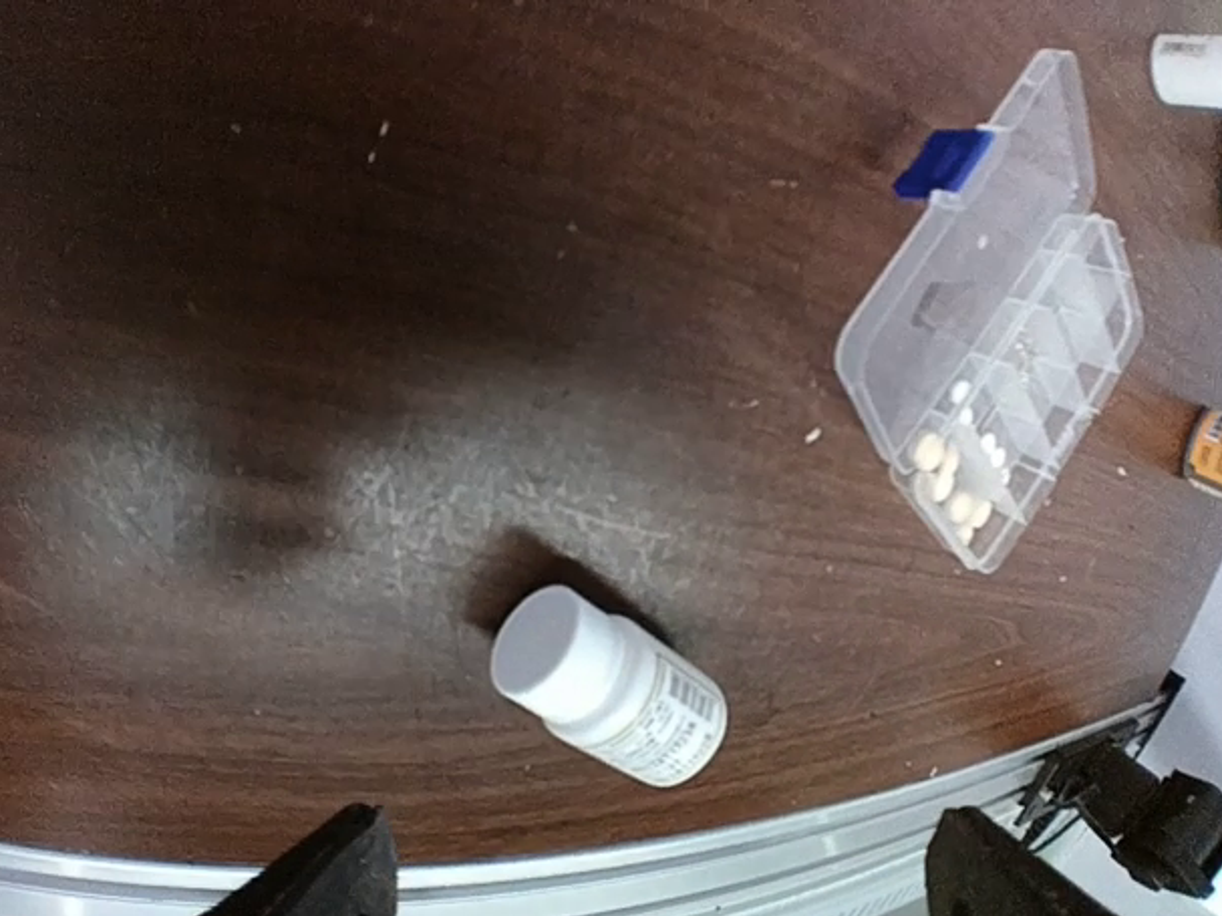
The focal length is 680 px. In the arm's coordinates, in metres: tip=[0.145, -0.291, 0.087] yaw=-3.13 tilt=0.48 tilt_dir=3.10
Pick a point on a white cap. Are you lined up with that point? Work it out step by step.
White cap: pixel (560, 649)
Spot straight below the gripper: (532, 639)
Offset right in the picture ≈ 0.004 m
Offset up in the picture ≈ -0.001 m
Picture right, in the arm's axes = (cos(yaw), sin(yaw)) = (cos(-3.13), sin(-3.13)) = (-1.000, -0.012)
Picture up, in the arm's axes = (-sin(yaw), cos(yaw)) = (0.012, -1.000)
Move = offset right * picture right + offset up * picture up = 0.004 * (-1.000, -0.012) + (-0.001) * (0.012, -1.000) = (-0.004, 0.001) m
Target = tip + move = (0.145, -0.291) + (-0.004, 0.001) = (0.141, -0.290) m
Distance to move = sqrt((-0.004)^2 + 0.001^2) = 0.004 m
Lined up (within 0.02 m)? 0.004 < 0.02, so yes
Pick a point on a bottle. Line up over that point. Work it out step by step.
Bottle: pixel (608, 689)
Spot straight below the gripper: (532, 639)
Offset right in the picture ≈ 0.013 m
Offset up in the picture ≈ -0.012 m
Picture right, in the arm's axes = (cos(yaw), sin(yaw)) = (cos(-3.13), sin(-3.13)) = (-1.000, -0.012)
Picture up, in the arm's axes = (-sin(yaw), cos(yaw)) = (0.012, -1.000)
Move = offset right * picture right + offset up * picture up = 0.013 * (-1.000, -0.012) + (-0.012) * (0.012, -1.000) = (-0.013, 0.012) m
Target = tip + move = (0.145, -0.291) + (-0.013, 0.012) = (0.132, -0.279) m
Distance to move = sqrt((-0.013)^2 + 0.012^2) = 0.018 m
Lined up before the move (within 0.02 m)? 0.018 < 0.02, so yes
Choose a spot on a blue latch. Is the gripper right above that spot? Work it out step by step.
Blue latch: pixel (949, 156)
Spot straight below the gripper: (532, 639)
Offset right in the picture ≈ 0.112 m
Offset up in the picture ≈ 0.105 m
Picture right, in the arm's axes = (cos(yaw), sin(yaw)) = (cos(-3.13), sin(-3.13)) = (-1.000, -0.012)
Picture up, in the arm's axes = (-sin(yaw), cos(yaw)) = (0.012, -1.000)
Move = offset right * picture right + offset up * picture up = 0.112 * (-1.000, -0.012) + 0.105 * (0.012, -1.000) = (-0.111, -0.106) m
Target = tip + move = (0.145, -0.291) + (-0.111, -0.106) = (0.034, -0.397) m
Distance to move = sqrt((-0.111)^2 + (-0.106)^2) = 0.153 m
Lined up (within 0.02 m)? 0.153 >= 0.02, so no
